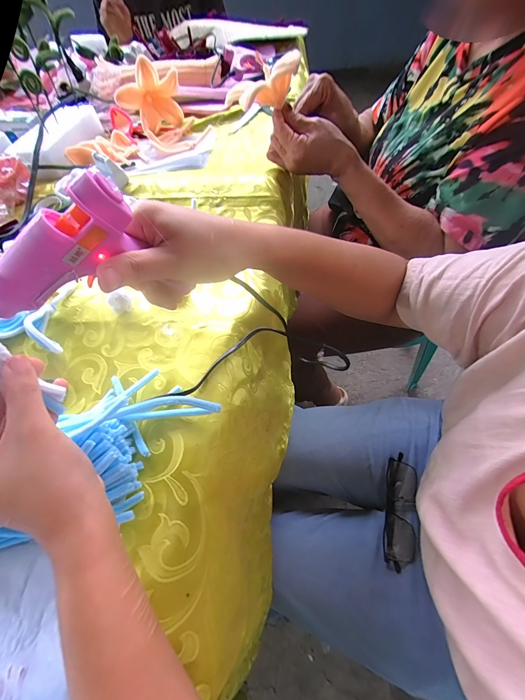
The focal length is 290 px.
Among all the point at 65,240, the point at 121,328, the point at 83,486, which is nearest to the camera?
the point at 65,240

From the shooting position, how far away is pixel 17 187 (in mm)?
477

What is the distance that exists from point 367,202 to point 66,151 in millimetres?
530

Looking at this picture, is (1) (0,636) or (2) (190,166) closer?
(1) (0,636)

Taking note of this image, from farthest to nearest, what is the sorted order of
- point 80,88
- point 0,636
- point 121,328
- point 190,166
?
point 80,88, point 190,166, point 121,328, point 0,636

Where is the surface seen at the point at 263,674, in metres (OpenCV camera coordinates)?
(0.001, 0.802, 0.722)

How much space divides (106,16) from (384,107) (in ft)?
3.164

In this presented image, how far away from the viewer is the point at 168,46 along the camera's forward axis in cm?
69.0

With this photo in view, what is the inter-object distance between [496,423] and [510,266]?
0.124 metres

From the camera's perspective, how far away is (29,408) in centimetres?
18.8

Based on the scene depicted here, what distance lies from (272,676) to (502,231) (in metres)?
1.066

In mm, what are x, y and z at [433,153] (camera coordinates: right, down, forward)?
(267, -306, 455)

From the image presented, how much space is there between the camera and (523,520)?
21.5 cm

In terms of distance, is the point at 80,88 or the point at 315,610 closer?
the point at 315,610

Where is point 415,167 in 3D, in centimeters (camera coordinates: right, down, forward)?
(24.8, -29.5, 47.2)

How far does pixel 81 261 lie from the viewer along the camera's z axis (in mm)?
171

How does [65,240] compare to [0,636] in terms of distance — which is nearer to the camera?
[65,240]

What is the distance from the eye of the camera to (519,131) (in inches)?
14.52

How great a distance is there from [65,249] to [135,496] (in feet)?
0.644

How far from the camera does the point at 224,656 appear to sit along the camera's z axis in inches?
9.08

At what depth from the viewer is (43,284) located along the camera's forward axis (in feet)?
0.551

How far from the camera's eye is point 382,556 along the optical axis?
38.9cm

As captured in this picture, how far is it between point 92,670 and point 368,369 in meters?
1.077
